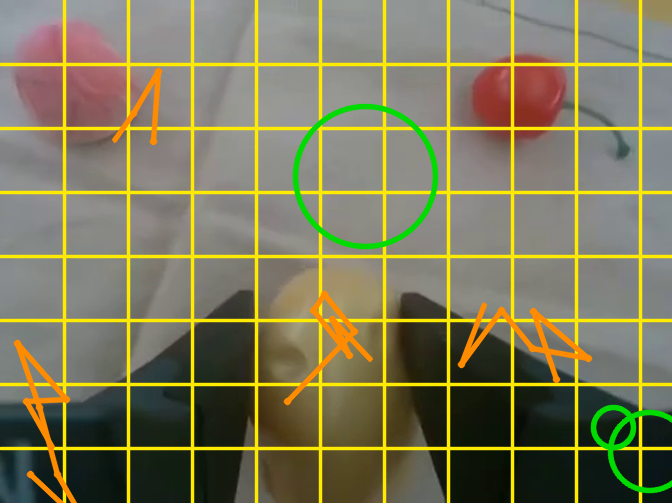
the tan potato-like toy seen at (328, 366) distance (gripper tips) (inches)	0.8
